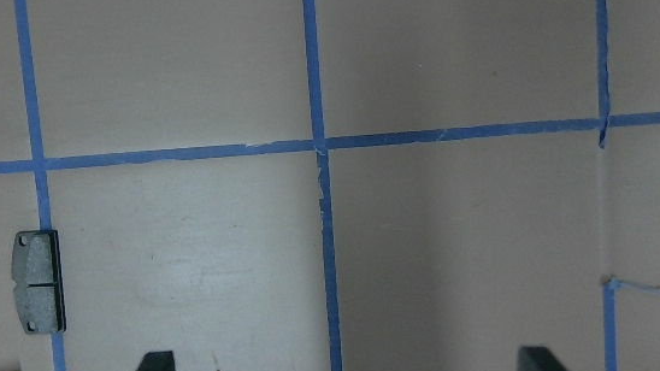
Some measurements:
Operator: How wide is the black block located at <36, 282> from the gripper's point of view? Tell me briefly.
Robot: roughly 1.7 inches
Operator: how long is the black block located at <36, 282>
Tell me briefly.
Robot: Somewhere around 3.5 inches.
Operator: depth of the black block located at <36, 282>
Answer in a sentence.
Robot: The depth is 18.6 inches.
